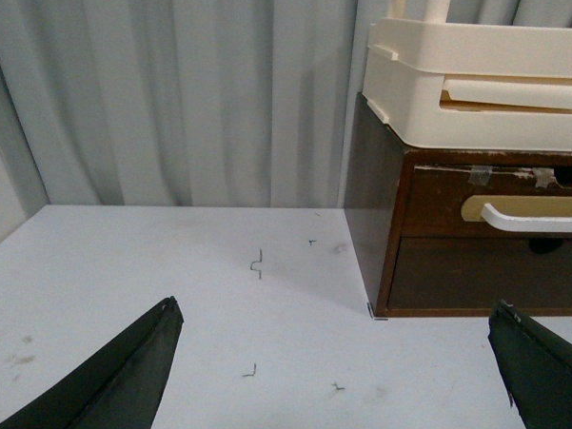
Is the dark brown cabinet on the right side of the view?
Yes, the dark brown cabinet is on the right.
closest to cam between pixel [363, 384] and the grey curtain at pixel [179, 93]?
pixel [363, 384]
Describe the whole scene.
A dark brown wooden cabinet with a cream-coloured upper part stands on the right, on a white surface with a few small dark marks. A plain grey curtain hangs across the back. Two dark gripper fingers reach in from the lower left and lower right, and the space between them is empty.
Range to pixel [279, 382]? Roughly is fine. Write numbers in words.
thirty-eight centimetres
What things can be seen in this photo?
A curtain, a wooden cabinet with a cream top, a white floor and two dark gripper fingers.
